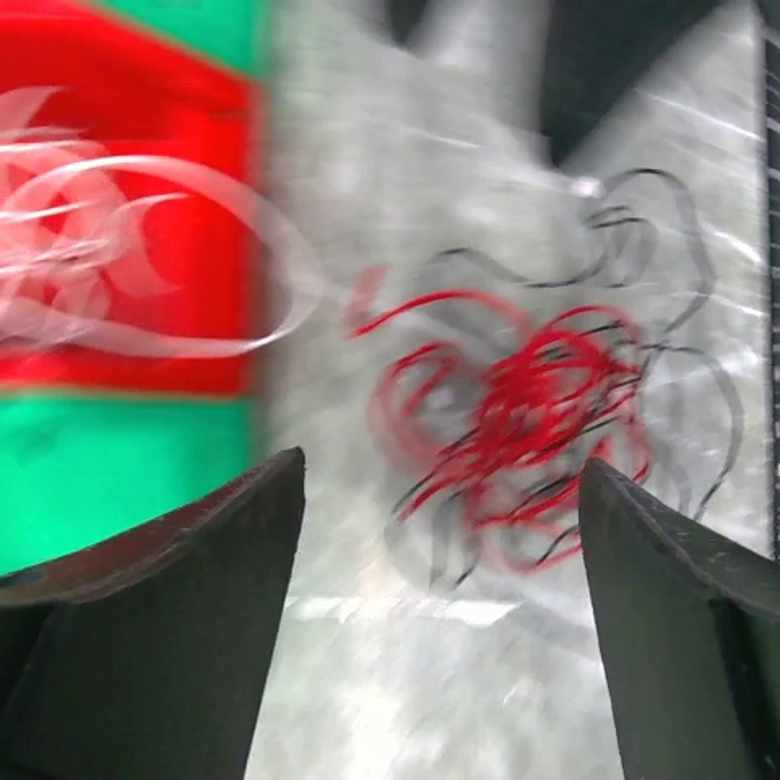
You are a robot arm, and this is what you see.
**lateral delta fingertips to the adjoining green tray at pixel column 51, row 475
(in centimeters) Answer in JSON. Positive means right.**
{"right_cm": -17}

**How far is the adjoining green tray at pixel column 51, row 475 from me, looking through this camera (centimeters)? Answer in JSON.**
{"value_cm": 26}

